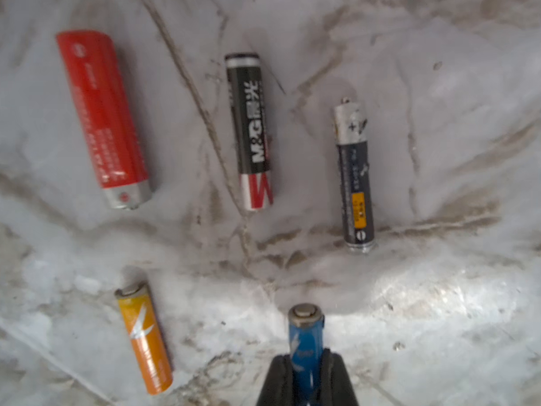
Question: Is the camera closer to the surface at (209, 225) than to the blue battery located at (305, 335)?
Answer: no

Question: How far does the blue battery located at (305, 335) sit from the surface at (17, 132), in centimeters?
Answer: about 11.9 cm

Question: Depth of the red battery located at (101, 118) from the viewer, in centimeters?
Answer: about 9.4 cm

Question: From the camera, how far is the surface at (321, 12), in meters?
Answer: about 0.082 m

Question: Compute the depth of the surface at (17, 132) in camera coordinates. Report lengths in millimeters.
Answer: about 117 mm

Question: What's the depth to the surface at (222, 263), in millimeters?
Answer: about 113 mm

